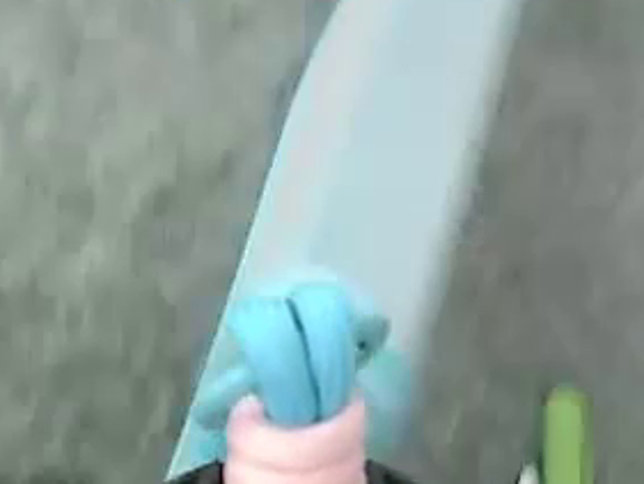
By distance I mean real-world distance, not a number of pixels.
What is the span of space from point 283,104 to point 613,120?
12.2cm

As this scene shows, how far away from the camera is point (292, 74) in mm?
371

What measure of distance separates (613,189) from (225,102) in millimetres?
141

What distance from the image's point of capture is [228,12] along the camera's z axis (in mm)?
376

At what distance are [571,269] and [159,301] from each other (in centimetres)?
14.0

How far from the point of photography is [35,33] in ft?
1.19

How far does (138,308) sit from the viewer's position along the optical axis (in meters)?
0.34

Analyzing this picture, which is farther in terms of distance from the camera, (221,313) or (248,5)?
(248,5)

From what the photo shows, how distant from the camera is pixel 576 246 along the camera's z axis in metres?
0.36

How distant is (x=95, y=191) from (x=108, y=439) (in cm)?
8.4

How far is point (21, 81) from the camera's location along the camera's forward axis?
35.6 centimetres

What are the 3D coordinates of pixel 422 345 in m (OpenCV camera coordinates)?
(0.033, 0.034, 0.334)

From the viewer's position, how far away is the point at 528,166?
366mm

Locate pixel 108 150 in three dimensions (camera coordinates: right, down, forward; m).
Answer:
(-0.071, -0.030, 0.352)

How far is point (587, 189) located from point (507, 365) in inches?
2.98

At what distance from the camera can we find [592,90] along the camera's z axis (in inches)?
15.21

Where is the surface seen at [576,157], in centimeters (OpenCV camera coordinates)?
(9.2, -3.0, 37.3)

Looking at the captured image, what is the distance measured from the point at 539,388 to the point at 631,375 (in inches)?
1.31

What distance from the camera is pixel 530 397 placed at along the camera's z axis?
0.33 m
